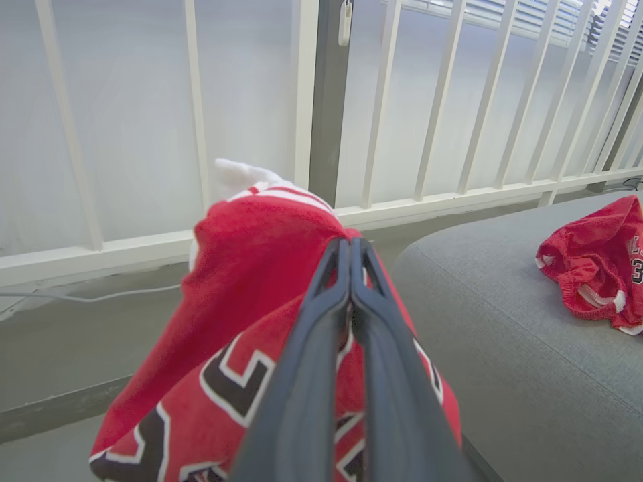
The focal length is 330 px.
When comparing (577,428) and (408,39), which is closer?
(577,428)

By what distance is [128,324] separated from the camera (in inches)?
27.40

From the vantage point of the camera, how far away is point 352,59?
85.5 cm

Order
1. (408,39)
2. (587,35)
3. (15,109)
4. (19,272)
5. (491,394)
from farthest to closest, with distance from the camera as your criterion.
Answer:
(587,35) > (408,39) > (15,109) > (19,272) > (491,394)

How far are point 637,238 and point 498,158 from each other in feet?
2.91

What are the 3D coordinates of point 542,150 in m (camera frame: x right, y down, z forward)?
(0.828, -0.337, 1.166)

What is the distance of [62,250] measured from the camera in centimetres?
58.9

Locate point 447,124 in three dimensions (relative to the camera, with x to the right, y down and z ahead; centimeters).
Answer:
(42.2, -39.2, 107.0)

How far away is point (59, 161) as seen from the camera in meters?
0.70

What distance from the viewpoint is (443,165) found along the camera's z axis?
1.15m

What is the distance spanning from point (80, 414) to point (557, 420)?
0.73 meters

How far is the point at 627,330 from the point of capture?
37.9cm

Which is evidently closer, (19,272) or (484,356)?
(484,356)

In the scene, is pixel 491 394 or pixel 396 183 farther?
pixel 396 183

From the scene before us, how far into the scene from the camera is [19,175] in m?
0.69

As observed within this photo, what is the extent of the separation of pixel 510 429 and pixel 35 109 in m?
0.99

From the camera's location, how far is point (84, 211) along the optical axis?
0.56 m

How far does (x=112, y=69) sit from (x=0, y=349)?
0.59m

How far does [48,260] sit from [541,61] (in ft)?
4.38

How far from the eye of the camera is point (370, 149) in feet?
2.62

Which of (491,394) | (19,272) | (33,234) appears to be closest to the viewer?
(491,394)

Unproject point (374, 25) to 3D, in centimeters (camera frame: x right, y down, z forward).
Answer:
(14.0, -56.9, 83.4)

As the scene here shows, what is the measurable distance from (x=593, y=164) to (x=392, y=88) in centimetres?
129.1
